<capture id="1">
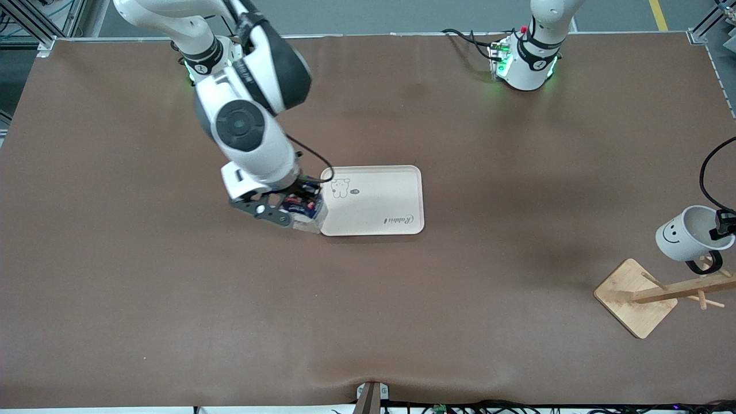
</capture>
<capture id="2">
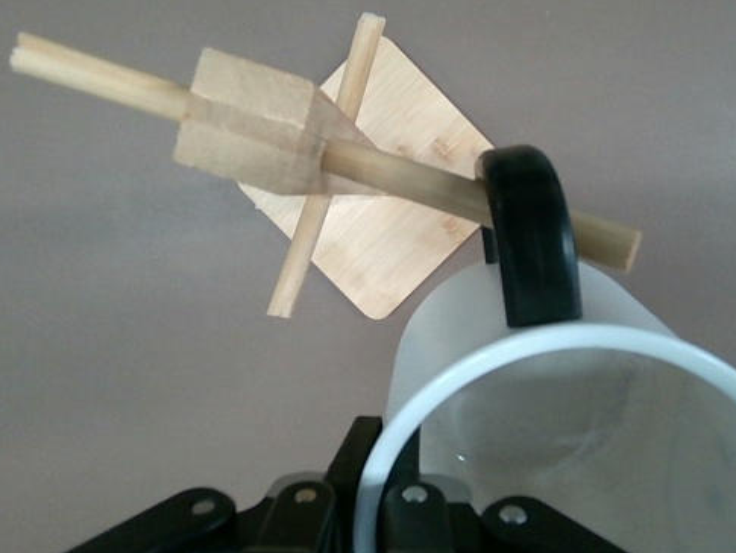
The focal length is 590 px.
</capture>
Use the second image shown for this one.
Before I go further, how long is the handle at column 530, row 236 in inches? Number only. 1.5
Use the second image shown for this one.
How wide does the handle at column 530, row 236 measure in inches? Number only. 0.6
